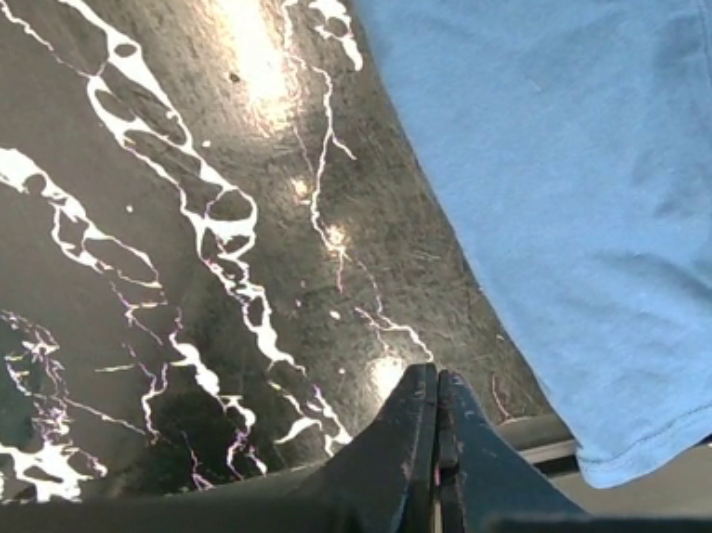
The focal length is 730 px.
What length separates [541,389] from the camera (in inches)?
11.76

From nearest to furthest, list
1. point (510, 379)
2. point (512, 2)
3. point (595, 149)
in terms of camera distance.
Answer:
point (512, 2), point (595, 149), point (510, 379)

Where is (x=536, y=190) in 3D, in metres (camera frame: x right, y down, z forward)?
(0.062, -0.026, 0.243)

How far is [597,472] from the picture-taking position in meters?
0.313

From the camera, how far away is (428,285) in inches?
11.24

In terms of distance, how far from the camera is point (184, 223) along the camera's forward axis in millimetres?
275

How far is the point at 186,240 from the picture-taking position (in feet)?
0.915

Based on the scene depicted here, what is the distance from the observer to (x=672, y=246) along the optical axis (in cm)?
25.7

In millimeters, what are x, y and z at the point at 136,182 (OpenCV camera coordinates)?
(-76, -29, 267)

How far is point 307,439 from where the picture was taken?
1.099ft

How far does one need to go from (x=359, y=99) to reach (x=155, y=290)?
0.112 meters

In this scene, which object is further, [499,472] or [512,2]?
[512,2]

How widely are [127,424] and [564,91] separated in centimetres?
23.4

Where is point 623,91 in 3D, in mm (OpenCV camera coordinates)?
(85, -56, 223)

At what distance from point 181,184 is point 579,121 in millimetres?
139

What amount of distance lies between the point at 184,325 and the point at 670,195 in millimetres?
194

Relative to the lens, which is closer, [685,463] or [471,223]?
[471,223]

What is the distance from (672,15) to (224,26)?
0.139 m

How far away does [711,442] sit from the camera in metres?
0.328

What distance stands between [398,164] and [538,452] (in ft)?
0.536

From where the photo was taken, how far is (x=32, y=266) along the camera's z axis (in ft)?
0.944

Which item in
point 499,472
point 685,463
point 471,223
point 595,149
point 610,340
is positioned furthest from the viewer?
point 685,463

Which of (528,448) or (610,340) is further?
(528,448)
